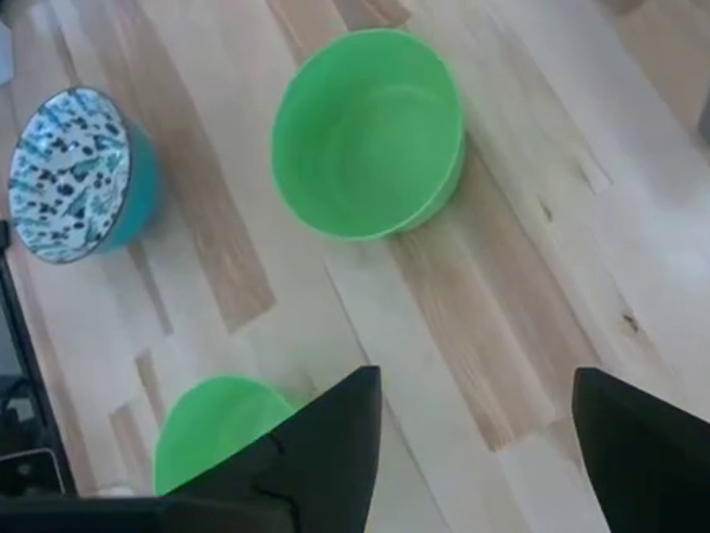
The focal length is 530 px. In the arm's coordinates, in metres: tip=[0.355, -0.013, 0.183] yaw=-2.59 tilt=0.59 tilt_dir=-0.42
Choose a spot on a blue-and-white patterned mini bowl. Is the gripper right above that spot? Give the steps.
Blue-and-white patterned mini bowl: pixel (83, 170)
Spot straight below the gripper: (573, 373)
Offset right in the picture ≈ -0.359 m
Offset up in the picture ≈ 0.151 m
Picture right, in the arm's axes = (cos(yaw), sin(yaw)) = (cos(-2.59), sin(-2.59)) = (-0.852, -0.524)
Picture up, in the arm's axes = (-sin(yaw), cos(yaw)) = (0.524, -0.852)
Move = offset right × picture right + offset up × picture up = -0.359 × (-0.852, -0.524) + 0.151 × (0.524, -0.852) = (0.385, 0.059) m
New position = tip + move = (0.355, -0.013) + (0.385, 0.059) = (0.740, 0.046) m
Distance to move = √(0.385² + 0.059²) = 0.389 m
Lined up (within 0.02 m)? 0.389 ≥ 0.02, so no
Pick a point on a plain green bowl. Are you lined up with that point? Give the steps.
Plain green bowl: pixel (368, 129)
Spot straight below the gripper: (573, 373)
Offset right in the picture ≈ -0.123 m
Offset up in the picture ≈ 0.153 m
Picture right, in the arm's axes = (cos(yaw), sin(yaw)) = (cos(-2.59), sin(-2.59)) = (-0.852, -0.524)
Picture up, in the arm's axes = (-sin(yaw), cos(yaw)) = (0.524, -0.852)
Move = offset right × picture right + offset up × picture up = -0.123 × (-0.852, -0.524) + 0.153 × (0.524, -0.852) = (0.185, -0.066) m
New position = tip + move = (0.355, -0.013) + (0.185, -0.066) = (0.540, -0.079) m
Distance to move = √(0.185² + (-0.066)²) = 0.196 m
Lined up (within 0.02 m)? 0.196 ≥ 0.02, so no
